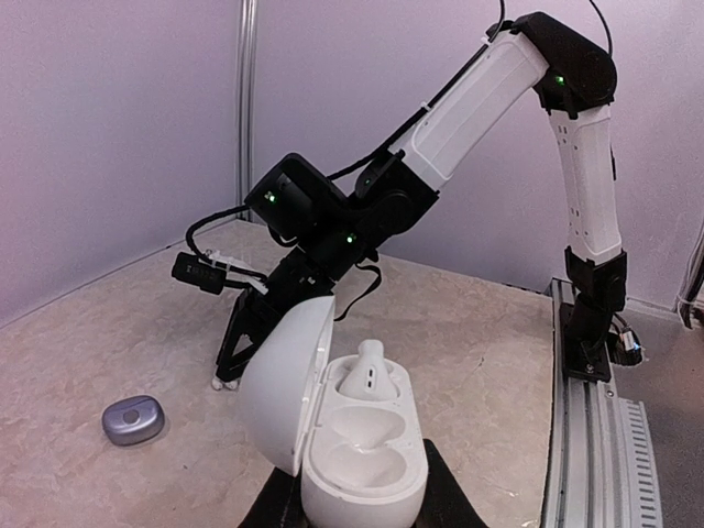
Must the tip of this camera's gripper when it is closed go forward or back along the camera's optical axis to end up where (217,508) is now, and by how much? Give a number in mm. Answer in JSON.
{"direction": "forward", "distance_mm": 162}

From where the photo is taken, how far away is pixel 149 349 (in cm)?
43.1

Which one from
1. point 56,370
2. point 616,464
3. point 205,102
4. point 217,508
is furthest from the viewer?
point 205,102

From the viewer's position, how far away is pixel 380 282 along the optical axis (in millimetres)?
644

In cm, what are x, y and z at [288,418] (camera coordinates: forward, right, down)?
(6.7, -1.2, 2.8)

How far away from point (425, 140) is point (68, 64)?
22.39 inches

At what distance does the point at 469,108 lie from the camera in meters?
0.32

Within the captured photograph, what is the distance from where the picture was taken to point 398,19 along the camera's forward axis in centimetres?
65.0

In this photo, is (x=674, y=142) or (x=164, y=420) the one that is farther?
(x=674, y=142)

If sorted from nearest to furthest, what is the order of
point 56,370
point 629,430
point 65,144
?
point 629,430, point 56,370, point 65,144

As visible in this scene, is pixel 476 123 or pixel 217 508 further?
pixel 476 123

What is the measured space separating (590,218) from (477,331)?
0.726ft

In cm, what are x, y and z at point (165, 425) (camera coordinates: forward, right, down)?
(32.9, -18.4, 15.7)

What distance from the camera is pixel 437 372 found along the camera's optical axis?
442 millimetres

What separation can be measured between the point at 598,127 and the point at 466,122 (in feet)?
0.54

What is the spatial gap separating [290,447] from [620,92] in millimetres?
738

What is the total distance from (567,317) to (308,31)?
75.4 cm

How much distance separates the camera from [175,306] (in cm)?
52.6

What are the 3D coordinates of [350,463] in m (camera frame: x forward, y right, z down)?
(0.065, -0.001, 0.036)

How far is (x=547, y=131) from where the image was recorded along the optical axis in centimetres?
61.5

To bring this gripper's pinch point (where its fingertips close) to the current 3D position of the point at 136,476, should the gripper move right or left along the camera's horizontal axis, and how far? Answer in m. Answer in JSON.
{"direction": "left", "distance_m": 0.190}

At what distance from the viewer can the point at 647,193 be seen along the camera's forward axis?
55.8 cm

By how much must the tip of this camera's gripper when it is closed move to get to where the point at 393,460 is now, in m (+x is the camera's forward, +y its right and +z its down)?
(-0.029, 0.006, -0.015)

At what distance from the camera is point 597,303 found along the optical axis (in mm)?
438

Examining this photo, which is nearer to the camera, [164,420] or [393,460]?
[393,460]

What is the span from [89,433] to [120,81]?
570 mm

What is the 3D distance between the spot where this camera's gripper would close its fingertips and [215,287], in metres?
0.30
